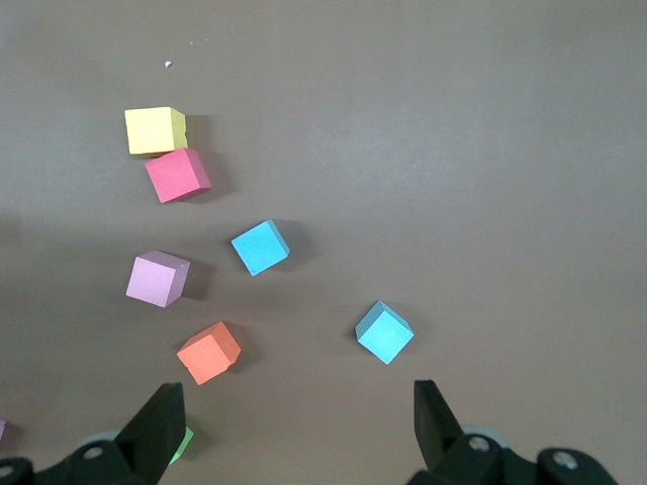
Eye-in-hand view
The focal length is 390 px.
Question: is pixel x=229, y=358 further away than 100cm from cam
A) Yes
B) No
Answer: B

